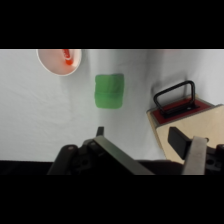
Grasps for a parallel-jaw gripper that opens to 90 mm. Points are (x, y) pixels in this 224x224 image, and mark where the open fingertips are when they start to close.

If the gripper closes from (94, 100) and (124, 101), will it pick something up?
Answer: Yes

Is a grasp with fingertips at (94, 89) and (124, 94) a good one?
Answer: Yes

